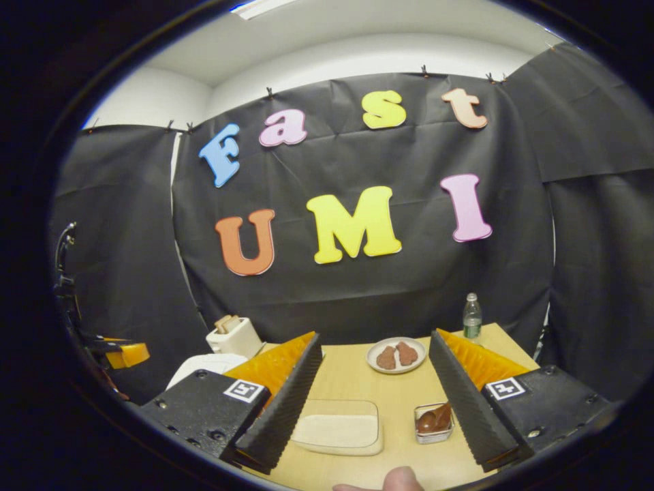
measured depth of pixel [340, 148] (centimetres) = 88
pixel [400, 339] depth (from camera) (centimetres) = 70
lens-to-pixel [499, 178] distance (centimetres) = 71
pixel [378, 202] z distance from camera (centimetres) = 86
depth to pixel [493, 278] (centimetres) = 72
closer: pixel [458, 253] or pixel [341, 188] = pixel [458, 253]
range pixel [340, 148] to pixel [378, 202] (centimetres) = 33
